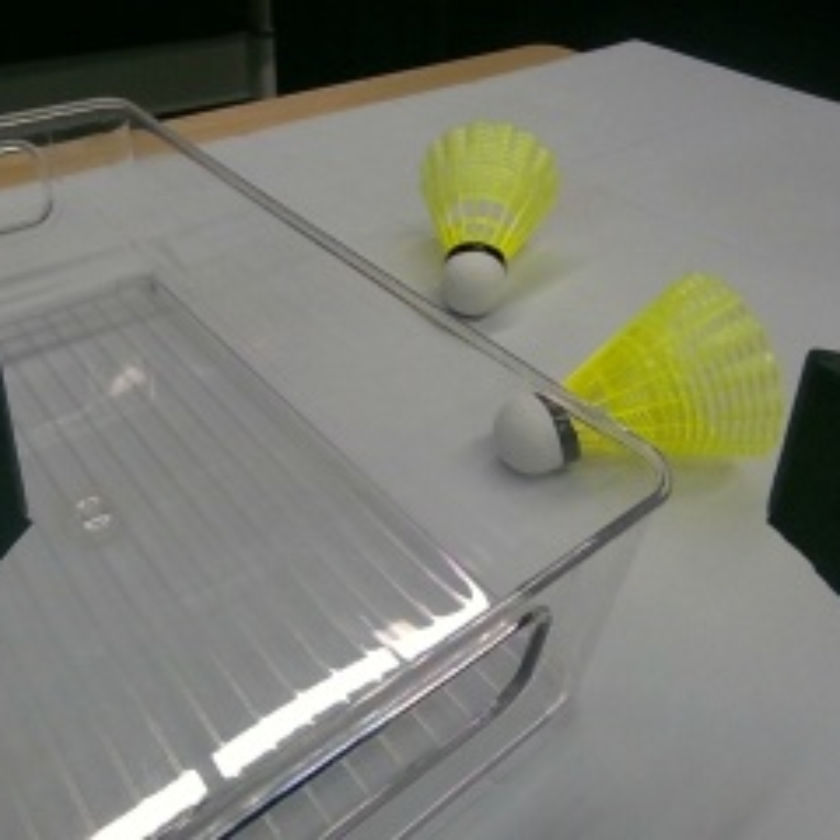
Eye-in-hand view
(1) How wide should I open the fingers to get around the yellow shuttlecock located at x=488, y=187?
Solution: About 48 mm.
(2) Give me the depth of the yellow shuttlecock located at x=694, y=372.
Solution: About 224 mm.
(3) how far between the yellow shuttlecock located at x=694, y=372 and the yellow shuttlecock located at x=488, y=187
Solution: About 135 mm.
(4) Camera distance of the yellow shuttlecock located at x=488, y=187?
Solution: About 320 mm.
